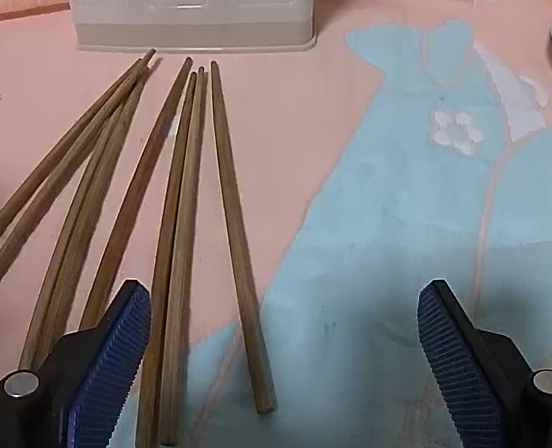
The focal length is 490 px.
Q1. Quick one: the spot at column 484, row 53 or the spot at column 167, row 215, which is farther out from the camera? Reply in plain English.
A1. The spot at column 484, row 53, I'd say.

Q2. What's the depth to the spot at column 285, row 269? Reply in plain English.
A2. Approximately 8.5 inches.

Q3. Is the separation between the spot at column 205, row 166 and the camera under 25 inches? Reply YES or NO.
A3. YES

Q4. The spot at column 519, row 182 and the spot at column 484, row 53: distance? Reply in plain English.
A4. My estimate is 5.7 inches.

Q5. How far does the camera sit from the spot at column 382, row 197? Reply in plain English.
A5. I'd say 9.5 inches.

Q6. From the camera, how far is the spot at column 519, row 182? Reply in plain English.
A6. 9.6 inches.

